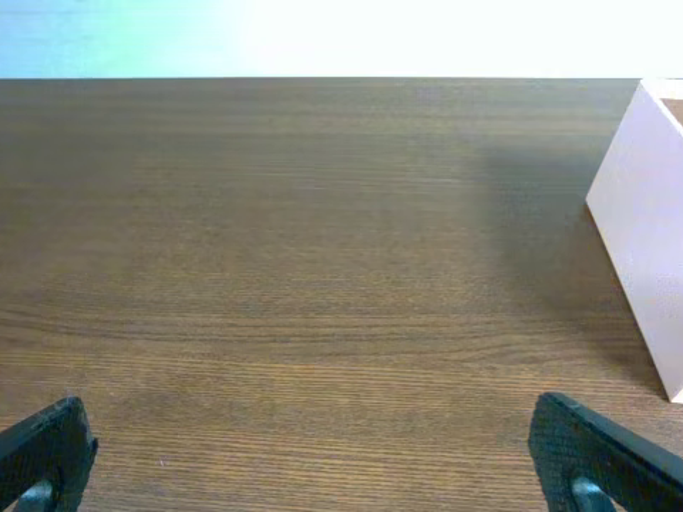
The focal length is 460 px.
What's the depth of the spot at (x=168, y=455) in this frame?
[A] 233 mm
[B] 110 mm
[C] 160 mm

A

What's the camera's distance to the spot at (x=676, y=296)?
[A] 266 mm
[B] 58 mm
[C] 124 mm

A

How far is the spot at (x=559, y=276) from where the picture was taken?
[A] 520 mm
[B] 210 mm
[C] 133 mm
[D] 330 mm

D

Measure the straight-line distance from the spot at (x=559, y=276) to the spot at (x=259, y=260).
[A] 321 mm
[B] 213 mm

B

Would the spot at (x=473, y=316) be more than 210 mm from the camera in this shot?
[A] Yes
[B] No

A

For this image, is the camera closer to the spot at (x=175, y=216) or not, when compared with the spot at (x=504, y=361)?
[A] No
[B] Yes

A

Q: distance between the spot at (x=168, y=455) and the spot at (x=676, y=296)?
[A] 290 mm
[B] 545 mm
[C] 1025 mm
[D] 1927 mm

A

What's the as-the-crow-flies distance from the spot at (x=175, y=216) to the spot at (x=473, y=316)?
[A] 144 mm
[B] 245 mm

B

